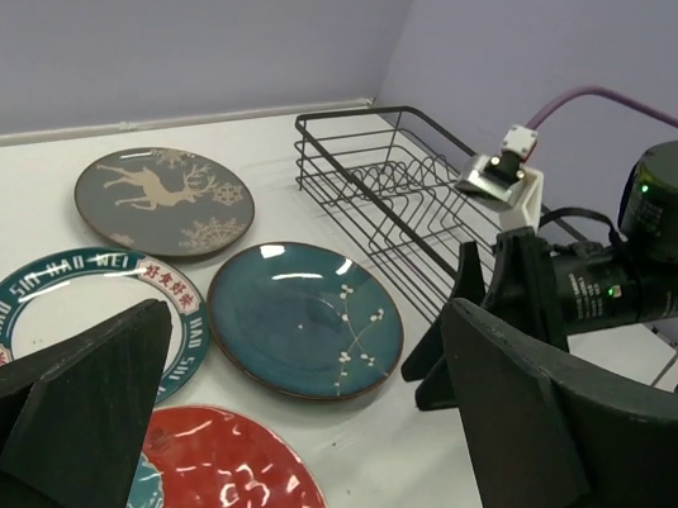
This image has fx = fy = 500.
**Question:** Determine whether the spot at (268, 84) is positioned farther from the camera than the spot at (591, 335).
**Answer:** yes

**Question:** Give the depth of the spot at (50, 305) relative to the camera.
**Answer:** That's 0.461 m.

**Question:** What's the camera depth reading for the spot at (370, 432)?
**Answer:** Its depth is about 0.477 m.

**Question:** Distance of the spot at (67, 39) from the lens?
**Answer:** It's 0.610 m away.

**Question:** If I'm looking through this camera, how far away is the spot at (390, 248)?
**Answer:** Approximately 0.697 m.

**Question:** What's the depth of the spot at (205, 79) in this frame?
**Answer:** Around 0.784 m.

